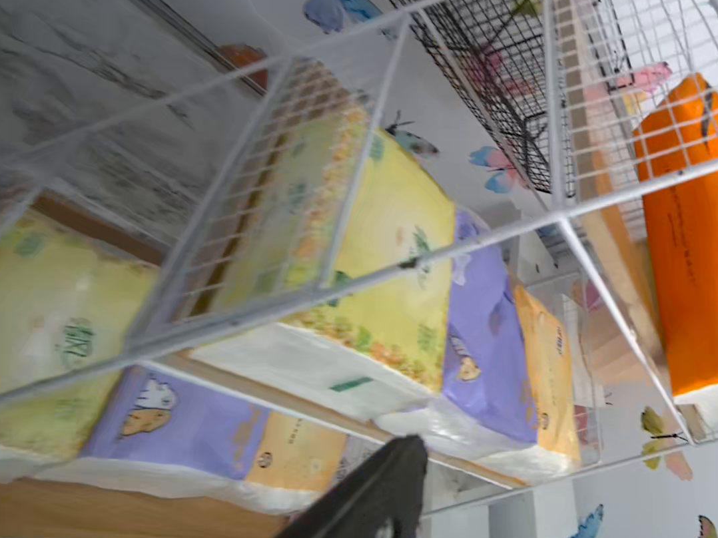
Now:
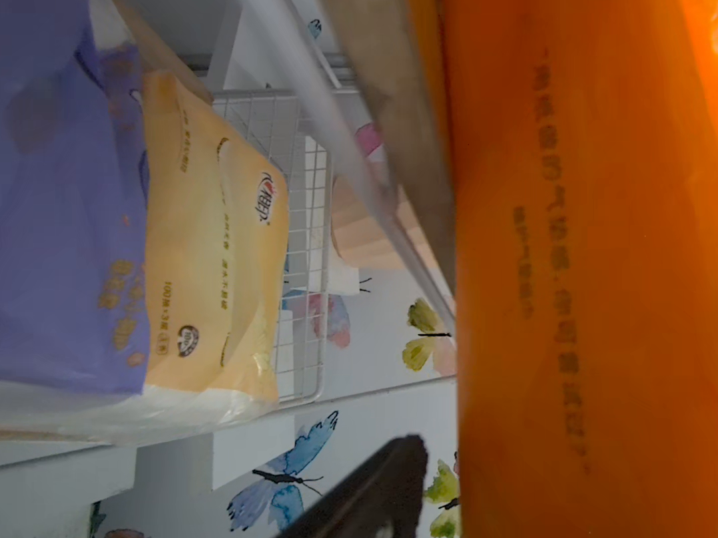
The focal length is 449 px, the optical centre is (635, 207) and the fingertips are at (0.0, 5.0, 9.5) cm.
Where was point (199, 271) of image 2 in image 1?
[544, 385]
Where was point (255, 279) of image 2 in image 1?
[562, 388]
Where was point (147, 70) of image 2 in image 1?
[514, 287]
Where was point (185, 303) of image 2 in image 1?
[542, 401]
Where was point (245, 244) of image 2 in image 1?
[556, 368]
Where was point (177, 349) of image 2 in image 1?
[542, 425]
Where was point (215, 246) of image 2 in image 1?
[547, 371]
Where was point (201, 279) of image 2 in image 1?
[545, 389]
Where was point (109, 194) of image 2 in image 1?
[517, 351]
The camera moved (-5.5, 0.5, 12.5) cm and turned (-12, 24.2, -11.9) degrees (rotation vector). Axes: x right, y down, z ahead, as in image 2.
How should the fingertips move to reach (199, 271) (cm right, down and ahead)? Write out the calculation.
Match in image 1: (544, 385)
Lens distortion: small
Corrected for the turn = (544, 385) rotated by (12, -24.2, 11.9) degrees = (294, 261)
Shift in x = 294 - 199 = 95 px
Pixels from centre = 294 - 635 = -341 px
Depth = (focal length * move right - pixels from centre * move ahead) / shift = (449 * (-5.5) - (-341) * 12.5) / 95 = (-2469.5 - (-4262.5)) / 95 = 1793 / 95 = 18.9 cm
Right of the camera ~ -18.4 cm
Down from the camera ~ 2.5 cm
Offset = (right, down, depth) - fingertips = (-18.4, 2.5, 18.9) - (0.0, 5.0, 9.5) = (-18.4, -2.5, 9.4) cm
Between the fingers? no
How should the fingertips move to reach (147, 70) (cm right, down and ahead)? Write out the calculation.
Match in image 1: (514, 287)
Lens distortion: small
Corrected for the turn = (514, 287) rotated by (12, -24.2, 11.9) degrees = (263, 143)
Shift in x = 263 - 147 = 116 px
Pixels from centre = 263 - 635 = -372 px
Depth = (focal length * move right - pixels from centre * move ahead) / shift = (449 * (-5.5) - (-372) * 12.5) / 116 = (-2469.5 - (-4650)) / 116 = 2180.5 / 116 = 18.8 cm
Right of the camera ~ -20.5 cm
Down from the camera ~ -5.4 cm
Offset = (right, down, depth) - fingertips = (-20.5, -5.4, 18.8) - (0.0, 5.0, 9.5) = (-20.5, -10.4, 9.3) cm
Between the fingers? no
